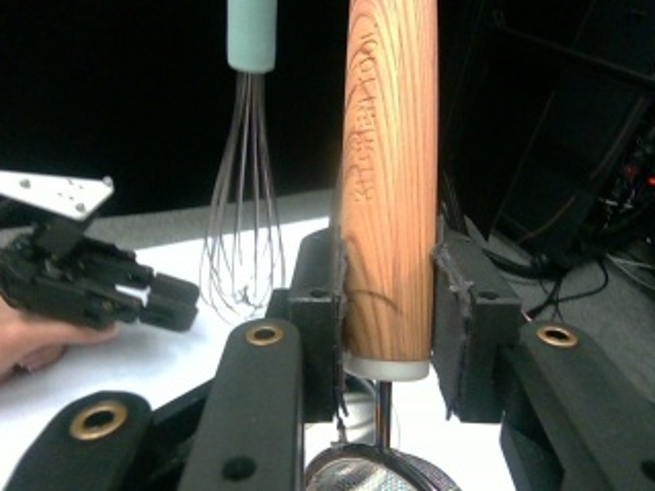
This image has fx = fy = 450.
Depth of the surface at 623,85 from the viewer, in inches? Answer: approx. 38.5 in
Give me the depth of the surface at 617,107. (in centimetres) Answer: approx. 121.1 cm
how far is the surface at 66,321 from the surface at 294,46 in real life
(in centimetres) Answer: approx. 118.5 cm
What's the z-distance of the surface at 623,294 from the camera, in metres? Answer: approx. 1.638 m
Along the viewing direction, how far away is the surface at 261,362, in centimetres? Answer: approx. 6.6 cm
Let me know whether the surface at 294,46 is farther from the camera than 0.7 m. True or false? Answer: true
